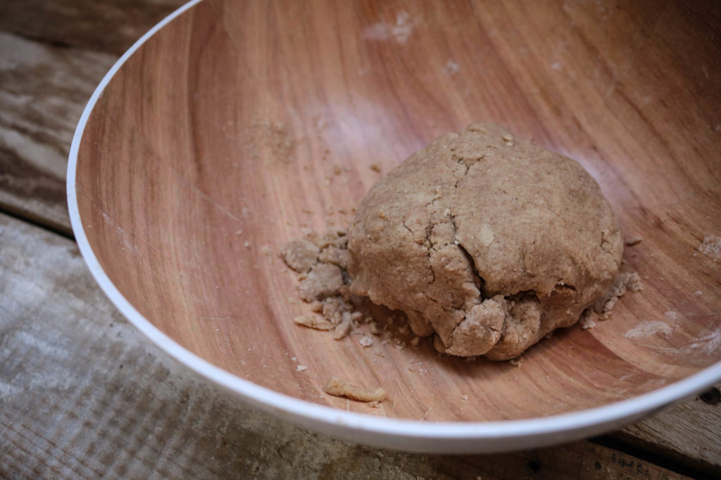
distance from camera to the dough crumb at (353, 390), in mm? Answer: Approx. 328 mm.
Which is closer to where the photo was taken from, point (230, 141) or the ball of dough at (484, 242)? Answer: The ball of dough at (484, 242).
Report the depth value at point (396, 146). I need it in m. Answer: Approx. 0.44 m.
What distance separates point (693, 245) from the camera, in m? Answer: Approx. 0.36 m.
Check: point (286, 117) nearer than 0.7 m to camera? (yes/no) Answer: Yes.
